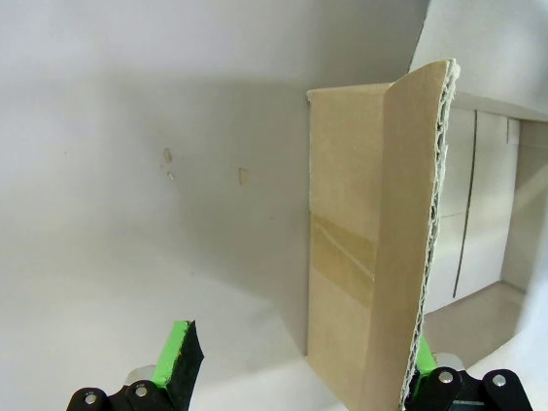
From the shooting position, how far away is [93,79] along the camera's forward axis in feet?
0.673

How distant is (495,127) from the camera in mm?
374

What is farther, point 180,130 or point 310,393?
point 310,393

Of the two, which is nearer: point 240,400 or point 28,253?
point 28,253

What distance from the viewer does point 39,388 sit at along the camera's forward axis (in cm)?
22.3

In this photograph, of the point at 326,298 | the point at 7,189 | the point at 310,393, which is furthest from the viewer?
the point at 310,393

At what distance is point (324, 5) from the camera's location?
26.1 centimetres

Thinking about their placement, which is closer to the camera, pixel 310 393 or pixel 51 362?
pixel 51 362

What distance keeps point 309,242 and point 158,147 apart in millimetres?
148

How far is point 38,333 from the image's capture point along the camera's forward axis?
0.218m

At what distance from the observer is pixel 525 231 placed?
412mm

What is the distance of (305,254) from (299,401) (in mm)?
175

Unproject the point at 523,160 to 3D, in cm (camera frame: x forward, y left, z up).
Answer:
(40.3, -34.7, 6.9)

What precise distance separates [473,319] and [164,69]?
16.55 inches

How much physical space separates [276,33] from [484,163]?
296 mm

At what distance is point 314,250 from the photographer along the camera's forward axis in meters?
0.285

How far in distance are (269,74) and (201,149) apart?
77 millimetres

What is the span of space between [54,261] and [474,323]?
17.20 inches

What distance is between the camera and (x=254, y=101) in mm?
255

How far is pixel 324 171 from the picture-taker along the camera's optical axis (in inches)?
10.02

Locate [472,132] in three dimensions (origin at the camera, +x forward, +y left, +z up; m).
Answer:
(0.357, -0.229, 0.088)

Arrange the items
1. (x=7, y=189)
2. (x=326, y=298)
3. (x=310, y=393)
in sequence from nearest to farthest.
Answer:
(x=7, y=189) < (x=326, y=298) < (x=310, y=393)

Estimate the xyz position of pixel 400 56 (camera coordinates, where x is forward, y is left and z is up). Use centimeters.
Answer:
(30.2, -12.0, 14.4)
